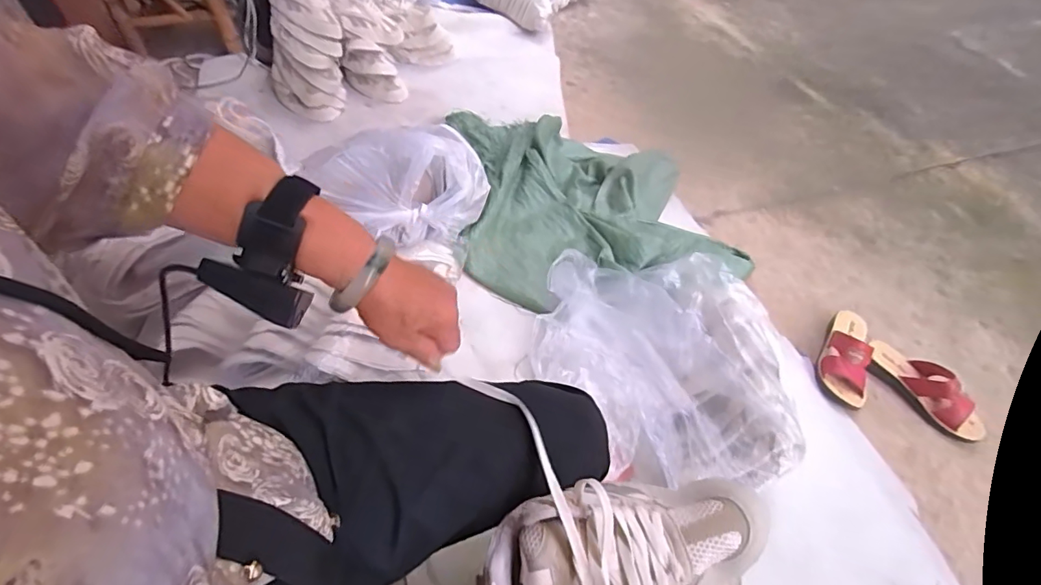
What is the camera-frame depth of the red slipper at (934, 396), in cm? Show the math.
Opposite edges: (878, 340), (981, 440)
Physical size parallel to the image plane ~ 27.8 cm
Size in the image = sqrt((981 - 878)**2 + (440 - 340)**2) = 144 px
Focal length ~ 500 px
Depth = focal length * physical size / size in the image = 500 * 27.8 / 144 = 96.5 cm
